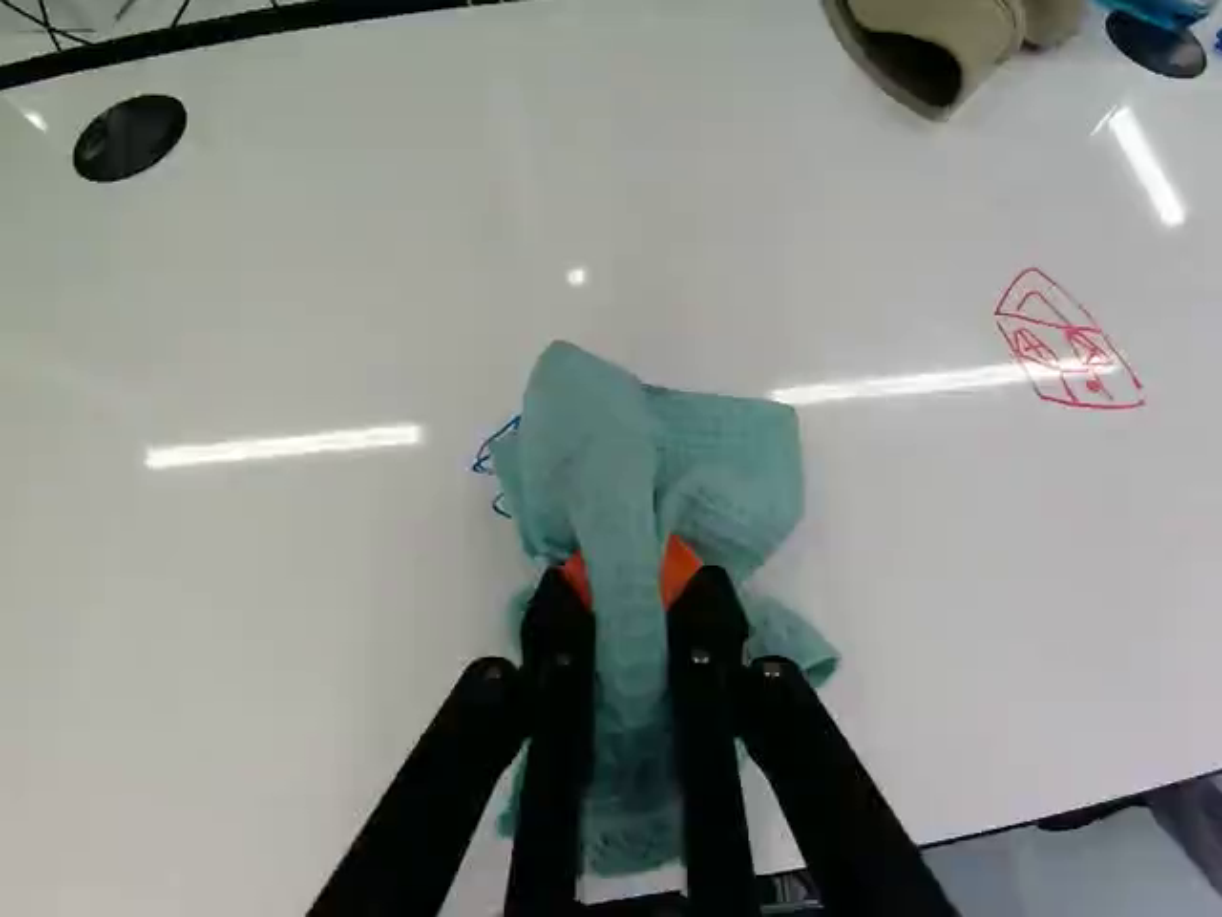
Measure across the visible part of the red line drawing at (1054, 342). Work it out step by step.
True size: about 9.3 cm
Edge pixels: (1010, 285), (1107, 410)
Size in pixels = sqrt((1107 - 1010)^2 + (410 - 285)^2) = 158 px
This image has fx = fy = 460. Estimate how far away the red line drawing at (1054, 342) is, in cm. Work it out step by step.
Distance = focal length * true size / size in pixels = 460 * 9.3 / 158 = 27.1 cm
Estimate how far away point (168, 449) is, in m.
0.252
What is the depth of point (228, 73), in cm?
33.9
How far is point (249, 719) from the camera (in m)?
0.208
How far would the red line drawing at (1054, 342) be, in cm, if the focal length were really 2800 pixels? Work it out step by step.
Distance = focal length * true size / size in pixels = 2800 * 9.3 / 158 = 164.8 cm
